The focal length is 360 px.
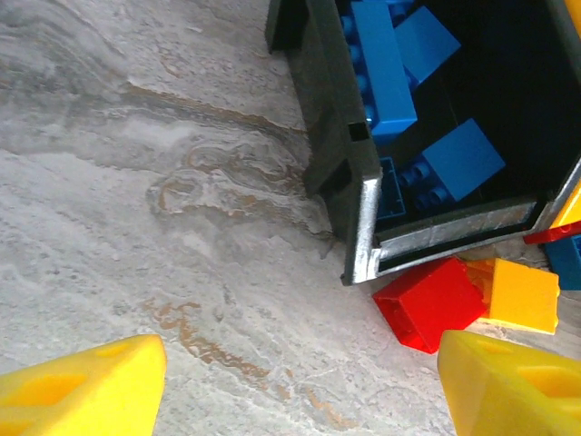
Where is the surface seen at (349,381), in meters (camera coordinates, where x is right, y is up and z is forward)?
(0.029, -0.086, 0.189)

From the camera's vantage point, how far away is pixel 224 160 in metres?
0.198

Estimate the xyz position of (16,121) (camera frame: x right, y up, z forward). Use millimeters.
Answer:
(-143, 50, 181)

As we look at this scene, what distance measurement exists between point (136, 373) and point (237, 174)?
0.133 m

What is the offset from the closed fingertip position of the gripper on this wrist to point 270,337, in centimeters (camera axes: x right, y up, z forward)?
(-1.4, -2.7, 9.2)

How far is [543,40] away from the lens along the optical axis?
16.3 centimetres

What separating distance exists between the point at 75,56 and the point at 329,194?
6.21 inches

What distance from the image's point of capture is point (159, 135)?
194mm

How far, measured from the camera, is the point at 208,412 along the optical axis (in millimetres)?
173

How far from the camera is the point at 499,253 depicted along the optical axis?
0.219 m

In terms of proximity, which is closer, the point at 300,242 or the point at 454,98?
the point at 300,242

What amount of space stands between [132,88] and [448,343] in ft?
0.645

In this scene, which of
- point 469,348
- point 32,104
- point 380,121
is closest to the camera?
point 469,348

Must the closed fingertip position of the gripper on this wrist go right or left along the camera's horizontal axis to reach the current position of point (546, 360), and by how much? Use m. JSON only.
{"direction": "right", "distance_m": 0.050}

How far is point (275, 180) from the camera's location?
20.1 cm

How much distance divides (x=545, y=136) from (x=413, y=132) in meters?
0.070

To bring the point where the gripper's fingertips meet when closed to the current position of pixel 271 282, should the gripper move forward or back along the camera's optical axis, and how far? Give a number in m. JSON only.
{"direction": "forward", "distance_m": 0.098}

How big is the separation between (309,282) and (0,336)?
148mm

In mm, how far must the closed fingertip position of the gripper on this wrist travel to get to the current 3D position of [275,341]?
97

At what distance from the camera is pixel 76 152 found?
0.603ft

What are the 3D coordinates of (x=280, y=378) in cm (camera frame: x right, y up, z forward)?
(-0.7, -8.2, 18.2)

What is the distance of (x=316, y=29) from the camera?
13.5cm

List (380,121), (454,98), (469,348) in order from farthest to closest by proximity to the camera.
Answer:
(454,98) → (380,121) → (469,348)

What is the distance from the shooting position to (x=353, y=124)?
0.422ft

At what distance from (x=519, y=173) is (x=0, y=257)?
267 mm

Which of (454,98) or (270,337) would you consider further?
(454,98)

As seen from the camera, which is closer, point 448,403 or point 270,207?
point 448,403
